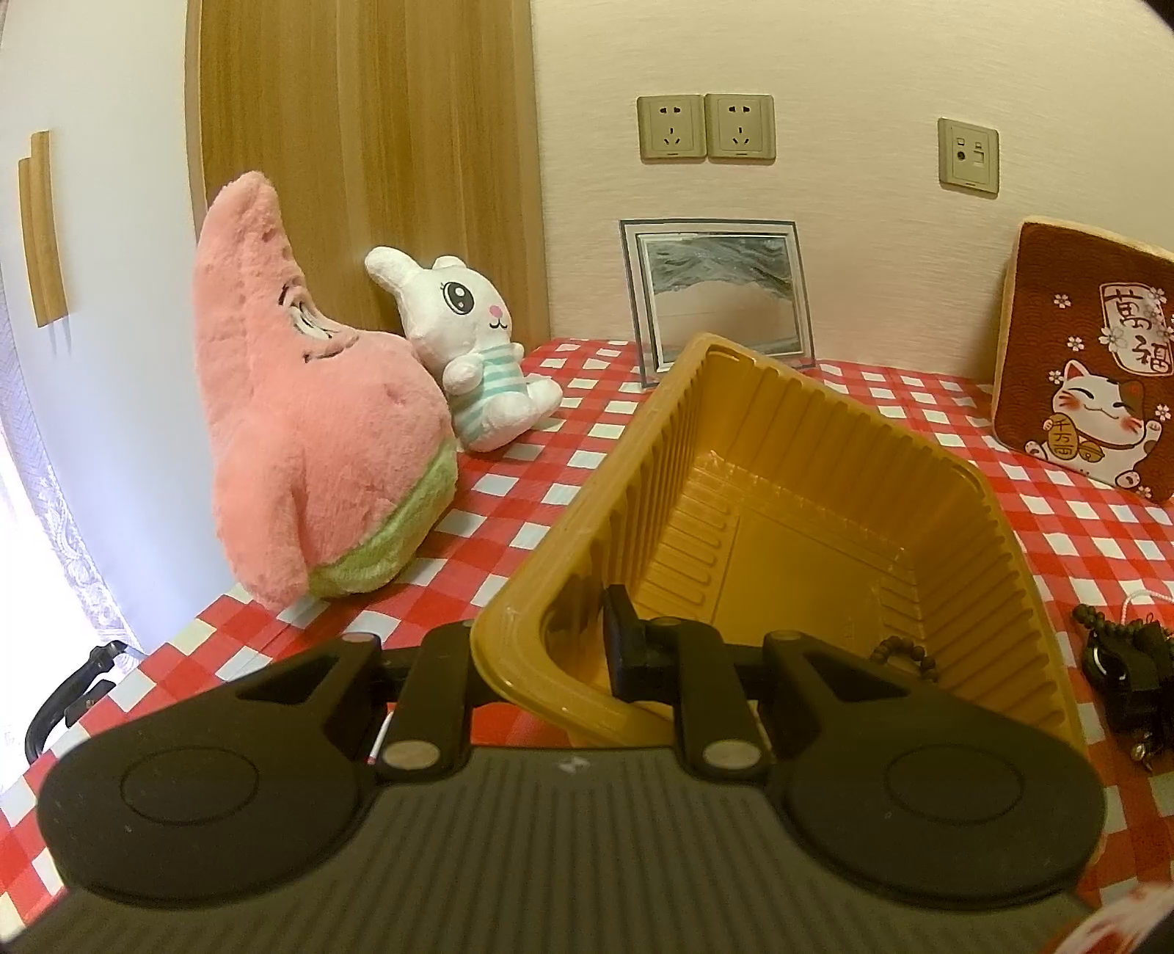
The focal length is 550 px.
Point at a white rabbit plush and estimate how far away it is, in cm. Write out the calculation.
Location: (478, 353)
Endpoints: (429, 267), (520, 434)
Apparent size = √((520 − 429)² + (434 − 267)²) = 190 px
Real size ≈ 15.3 cm
Distance = focal length × real size ÷ apparent size = 550 × 15.3 ÷ 190 = 44.3 cm
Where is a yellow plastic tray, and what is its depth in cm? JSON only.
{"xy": [839, 404], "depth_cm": 30.1}
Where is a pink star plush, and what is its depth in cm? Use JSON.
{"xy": [316, 441], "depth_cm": 24.0}
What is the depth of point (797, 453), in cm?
31.9
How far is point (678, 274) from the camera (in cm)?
54.0
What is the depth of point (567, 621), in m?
0.142
